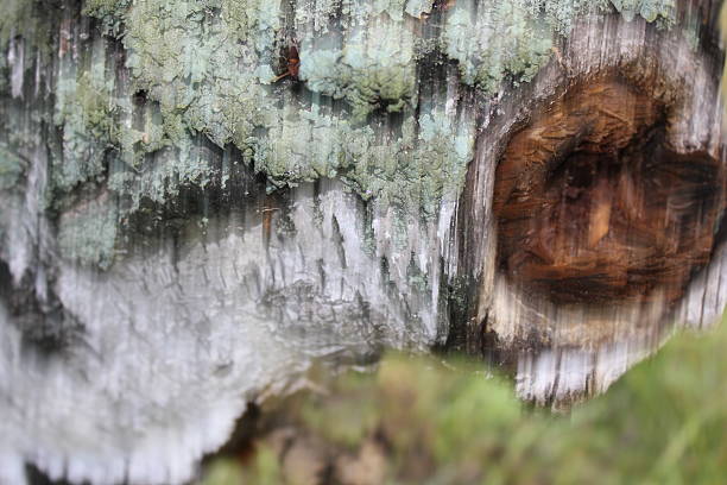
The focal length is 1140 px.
Side to side, the width of the brown wood knot is about 0.050 m.
From where the picture was taken, the brown wood knot is about 0.257 m away.
